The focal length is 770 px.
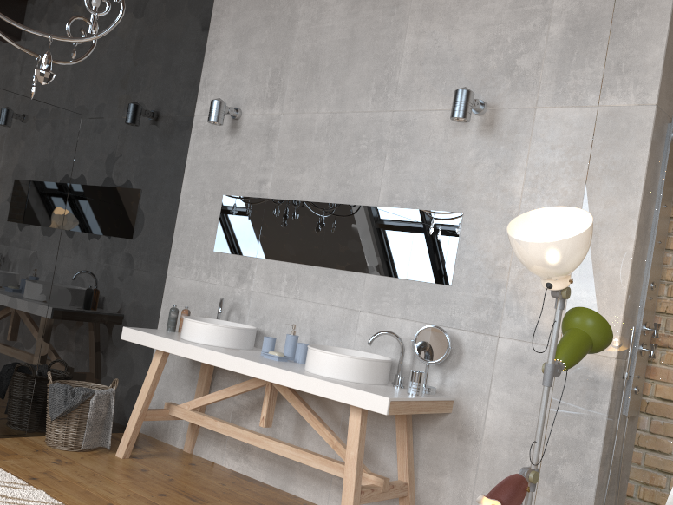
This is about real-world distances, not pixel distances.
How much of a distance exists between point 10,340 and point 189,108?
1.95m

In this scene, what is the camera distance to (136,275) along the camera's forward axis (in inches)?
204

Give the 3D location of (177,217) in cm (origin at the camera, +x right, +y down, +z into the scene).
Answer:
(-111, -24, 539)

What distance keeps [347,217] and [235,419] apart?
1.46 metres

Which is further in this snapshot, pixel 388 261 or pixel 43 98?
pixel 43 98

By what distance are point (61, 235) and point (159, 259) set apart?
2.47ft

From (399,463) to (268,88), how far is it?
8.26 feet

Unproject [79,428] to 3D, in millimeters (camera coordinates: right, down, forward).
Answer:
(-1515, 1035, 4534)

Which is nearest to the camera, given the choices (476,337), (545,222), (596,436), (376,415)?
(545,222)

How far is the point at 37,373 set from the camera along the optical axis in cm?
471

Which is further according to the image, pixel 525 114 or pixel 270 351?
pixel 270 351

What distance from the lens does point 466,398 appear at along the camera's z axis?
12.3 feet

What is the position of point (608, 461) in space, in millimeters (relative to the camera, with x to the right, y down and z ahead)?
(956, 734, 2668)

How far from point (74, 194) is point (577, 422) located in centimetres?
336

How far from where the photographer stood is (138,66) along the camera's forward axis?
5.05 m

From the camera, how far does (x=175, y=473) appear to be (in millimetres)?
4422

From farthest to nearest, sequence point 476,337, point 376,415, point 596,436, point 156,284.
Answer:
point 156,284 > point 376,415 > point 476,337 > point 596,436

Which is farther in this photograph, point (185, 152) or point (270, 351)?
point (185, 152)

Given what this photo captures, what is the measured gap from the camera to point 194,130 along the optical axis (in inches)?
213

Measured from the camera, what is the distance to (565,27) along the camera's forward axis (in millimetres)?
3719

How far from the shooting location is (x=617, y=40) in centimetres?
288

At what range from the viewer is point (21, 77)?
14.7 feet

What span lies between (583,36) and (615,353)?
169cm
